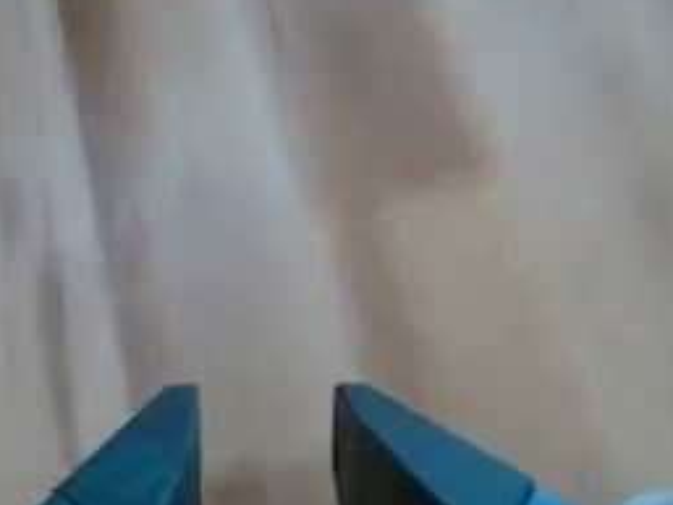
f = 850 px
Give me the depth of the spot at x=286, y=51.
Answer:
19.3 cm
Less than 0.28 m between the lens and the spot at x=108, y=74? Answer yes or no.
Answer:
yes
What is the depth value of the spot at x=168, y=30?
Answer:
18.6 cm
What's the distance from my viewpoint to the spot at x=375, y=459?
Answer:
8.8 cm
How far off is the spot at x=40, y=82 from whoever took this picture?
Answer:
17.2 cm
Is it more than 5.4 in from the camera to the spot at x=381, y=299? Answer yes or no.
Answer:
yes
